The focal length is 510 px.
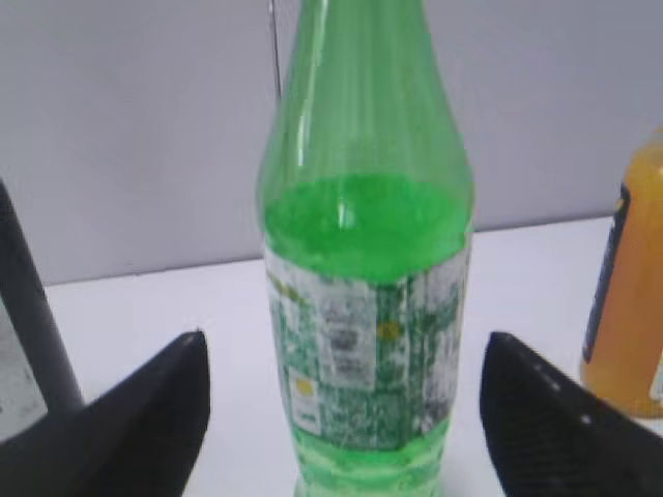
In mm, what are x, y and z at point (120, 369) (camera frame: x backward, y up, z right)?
(-304, -80, -127)

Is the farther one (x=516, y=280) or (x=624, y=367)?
(x=516, y=280)

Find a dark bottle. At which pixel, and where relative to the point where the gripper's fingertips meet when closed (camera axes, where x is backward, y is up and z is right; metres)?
(26, 300), offset (-0.095, 0.004, -0.132)

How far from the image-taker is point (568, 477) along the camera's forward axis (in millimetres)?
80

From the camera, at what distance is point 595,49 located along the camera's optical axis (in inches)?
16.34

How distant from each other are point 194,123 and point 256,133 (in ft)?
0.151

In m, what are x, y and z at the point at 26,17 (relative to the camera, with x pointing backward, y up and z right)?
(-0.324, 0.137, -0.196)

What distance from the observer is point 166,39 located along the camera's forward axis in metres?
0.347

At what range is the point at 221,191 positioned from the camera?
409 millimetres

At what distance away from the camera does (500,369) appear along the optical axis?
0.106 meters

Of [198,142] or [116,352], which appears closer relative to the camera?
[116,352]

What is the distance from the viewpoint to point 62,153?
1.213 feet

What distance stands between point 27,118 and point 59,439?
34.6 centimetres

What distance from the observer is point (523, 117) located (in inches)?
17.05

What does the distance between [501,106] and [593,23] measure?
90mm

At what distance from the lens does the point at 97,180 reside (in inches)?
15.14

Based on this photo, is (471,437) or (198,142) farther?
(198,142)
